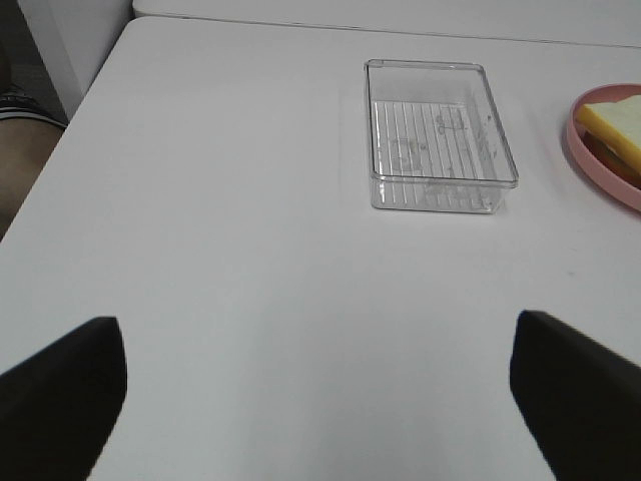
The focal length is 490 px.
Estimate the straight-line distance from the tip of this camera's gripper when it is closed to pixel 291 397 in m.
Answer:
0.254

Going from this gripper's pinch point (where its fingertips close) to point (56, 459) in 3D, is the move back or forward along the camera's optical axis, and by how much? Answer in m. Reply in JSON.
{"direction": "back", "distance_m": 0.030}

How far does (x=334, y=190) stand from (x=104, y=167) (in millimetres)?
230

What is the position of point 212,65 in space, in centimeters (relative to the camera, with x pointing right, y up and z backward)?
(-13.2, 19.1, -62.0)

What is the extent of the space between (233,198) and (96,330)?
376mm

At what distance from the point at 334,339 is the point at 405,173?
0.676 feet

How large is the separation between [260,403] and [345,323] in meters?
0.090

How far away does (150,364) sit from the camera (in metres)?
0.366

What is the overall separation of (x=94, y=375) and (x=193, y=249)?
1.110 feet

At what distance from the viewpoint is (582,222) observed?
48.2 cm

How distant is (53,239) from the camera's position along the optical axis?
1.428 ft

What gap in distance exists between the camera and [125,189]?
47.8 cm

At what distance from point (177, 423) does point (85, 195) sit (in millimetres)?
241

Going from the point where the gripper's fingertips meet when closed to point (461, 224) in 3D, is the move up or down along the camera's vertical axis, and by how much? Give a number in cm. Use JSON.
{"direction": "up", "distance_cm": 2.6}

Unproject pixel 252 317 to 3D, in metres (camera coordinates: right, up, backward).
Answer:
(-0.053, -0.079, -0.396)

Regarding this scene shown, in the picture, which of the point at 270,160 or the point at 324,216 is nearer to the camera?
the point at 324,216

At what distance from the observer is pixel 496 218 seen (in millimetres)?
480

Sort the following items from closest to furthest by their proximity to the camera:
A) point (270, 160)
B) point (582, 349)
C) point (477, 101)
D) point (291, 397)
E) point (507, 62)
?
point (582, 349), point (291, 397), point (270, 160), point (477, 101), point (507, 62)

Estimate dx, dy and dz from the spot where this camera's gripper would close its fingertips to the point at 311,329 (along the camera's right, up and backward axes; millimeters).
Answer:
(-5, -56, -270)

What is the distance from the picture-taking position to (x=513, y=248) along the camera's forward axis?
18.03 inches

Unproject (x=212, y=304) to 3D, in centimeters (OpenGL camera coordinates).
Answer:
(-8.6, -6.9, -40.1)

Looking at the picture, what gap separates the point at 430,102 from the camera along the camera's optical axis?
23.38 inches

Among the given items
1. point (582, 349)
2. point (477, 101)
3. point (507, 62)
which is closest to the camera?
point (582, 349)

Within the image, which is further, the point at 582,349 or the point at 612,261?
the point at 612,261

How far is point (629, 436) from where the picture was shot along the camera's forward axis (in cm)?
8.1

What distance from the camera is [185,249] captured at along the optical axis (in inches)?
17.18

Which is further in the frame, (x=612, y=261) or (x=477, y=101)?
(x=477, y=101)
